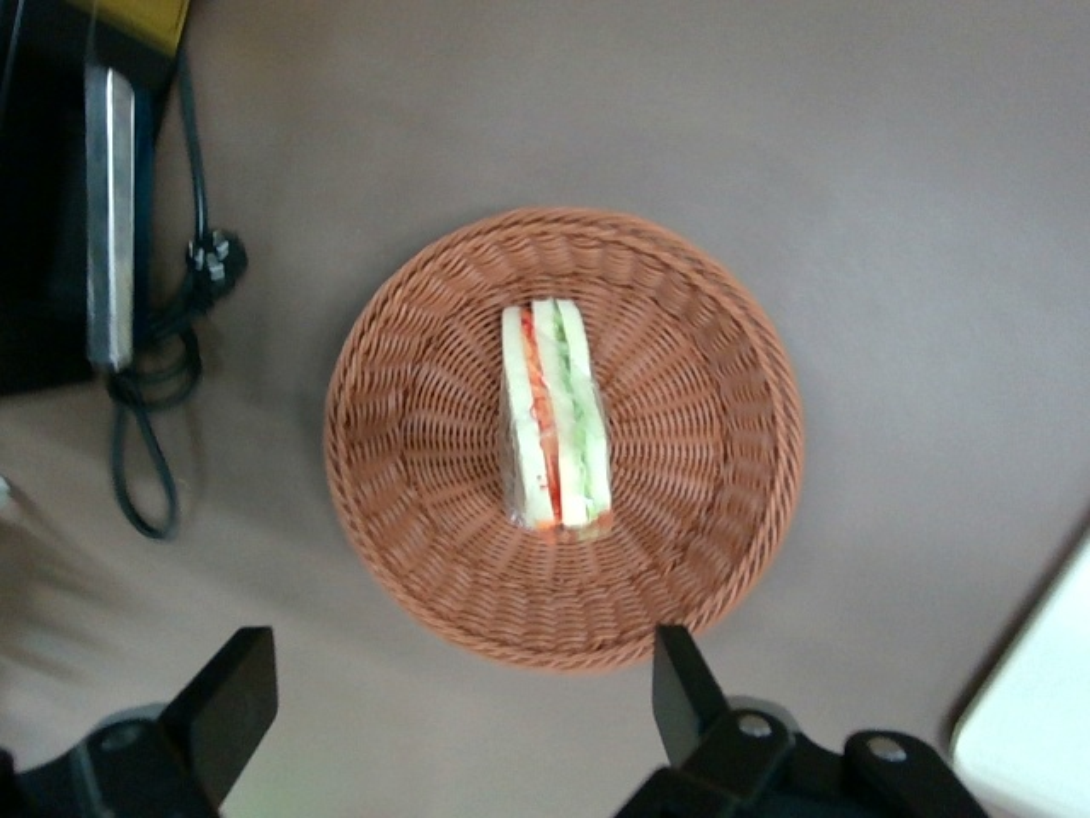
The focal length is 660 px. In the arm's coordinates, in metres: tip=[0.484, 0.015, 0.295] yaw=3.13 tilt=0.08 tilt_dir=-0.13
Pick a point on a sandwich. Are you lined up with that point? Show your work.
Sandwich: pixel (557, 484)
Where the gripper would land: (552, 461)
Gap right in the picture ≈ 0.003 m
Gap up in the picture ≈ -0.011 m
Picture right, in the arm's axes = (cos(yaw), sin(yaw)) = (cos(3.13), sin(3.13)) = (-1.000, 0.012)
Picture up, in the arm's axes = (-sin(yaw), cos(yaw)) = (-0.012, -1.000)
Move = gap right × picture right + gap up × picture up = 0.003 × (-1.000, 0.012) + (-0.011) × (-0.012, -1.000) = (-0.003, 0.011) m
Goal = tip + move = (0.484, 0.015) + (-0.003, 0.011) = (0.481, 0.026) m
Distance to move = √((-0.003)² + 0.011²) = 0.011 m
Lined up (within 0.02 m)? 0.011 < 0.02, so yes
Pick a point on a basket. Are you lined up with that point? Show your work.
Basket: pixel (690, 362)
Where the gripper would land: (552, 461)
Gap right in the picture ≈ 0.082 m
Gap up in the picture ≈ 0.045 m
Picture right, in the arm's axes = (cos(yaw), sin(yaw)) = (cos(3.13), sin(3.13)) = (-1.000, 0.012)
Picture up, in the arm's axes = (-sin(yaw), cos(yaw)) = (-0.012, -1.000)
Move = gap right × picture right + gap up × picture up = 0.082 × (-1.000, 0.012) + 0.045 × (-0.012, -1.000) = (-0.083, -0.044) m
Goal = tip + move = (0.484, 0.015) + (-0.083, -0.044) = (0.401, -0.029) m
Distance to move = √((-0.083)² + (-0.044)²) = 0.094 m
Lined up (within 0.02 m)? 0.094 ≥ 0.02, so no
